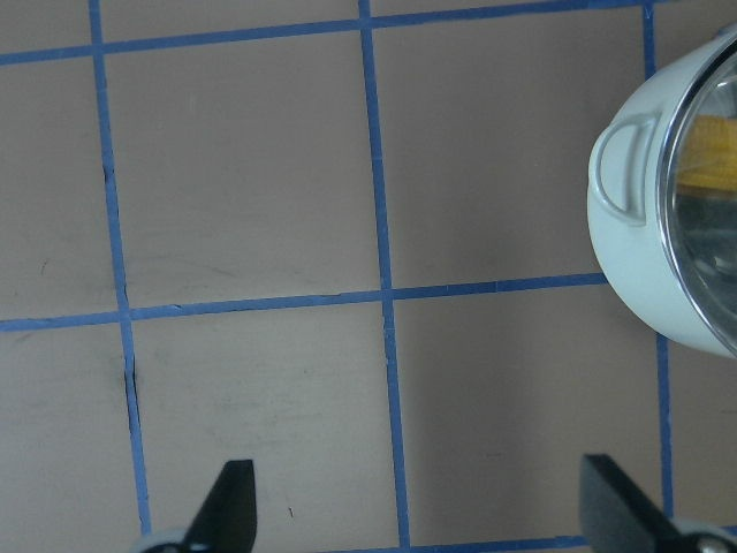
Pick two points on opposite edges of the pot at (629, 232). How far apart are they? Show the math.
Physical size ≈ 19.4 cm
Opposite edges: (662, 69), (662, 334)
Apparent size = 334 − 69 = 265 px
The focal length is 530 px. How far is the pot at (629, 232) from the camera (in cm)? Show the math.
Distance = focal length × physical size ÷ apparent size = 530 × 19.4 ÷ 265 = 38.8 cm
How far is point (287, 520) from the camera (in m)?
0.490
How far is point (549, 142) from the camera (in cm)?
46.3
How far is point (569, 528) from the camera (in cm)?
48.1
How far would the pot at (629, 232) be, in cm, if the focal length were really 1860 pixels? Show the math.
Distance = focal length × physical size ÷ apparent size = 1860 × 19.4 ÷ 265 = 136.2 cm
